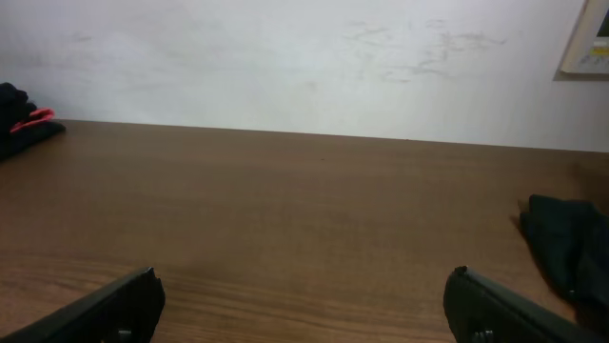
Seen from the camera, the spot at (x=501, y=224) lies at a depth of 0.383 meters.
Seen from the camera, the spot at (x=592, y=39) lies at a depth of 0.477 meters.
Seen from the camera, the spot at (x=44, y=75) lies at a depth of 0.651 meters.
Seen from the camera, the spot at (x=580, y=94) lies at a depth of 0.530 meters.
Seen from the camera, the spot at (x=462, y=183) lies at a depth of 0.469 meters.
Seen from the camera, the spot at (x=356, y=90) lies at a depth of 0.583 meters.
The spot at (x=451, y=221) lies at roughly 0.388 meters from the camera.
